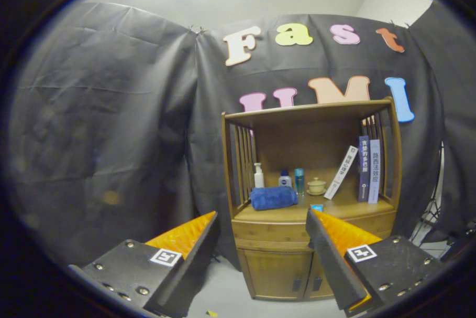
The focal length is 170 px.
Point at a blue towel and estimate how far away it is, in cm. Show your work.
Pixel: (270, 198)
Edges: (251, 199), (297, 196)
Span in pixels = √((297 - 251)² + (199 - 196)²) = 46 px
Real span ≈ 17.4 cm
Distance from the camera = focal length · real span / span in pixels = 170 · 17.4 / 46 = 64.3 cm
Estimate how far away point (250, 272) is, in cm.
51.9
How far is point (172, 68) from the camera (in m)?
0.773
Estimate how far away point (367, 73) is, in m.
0.820
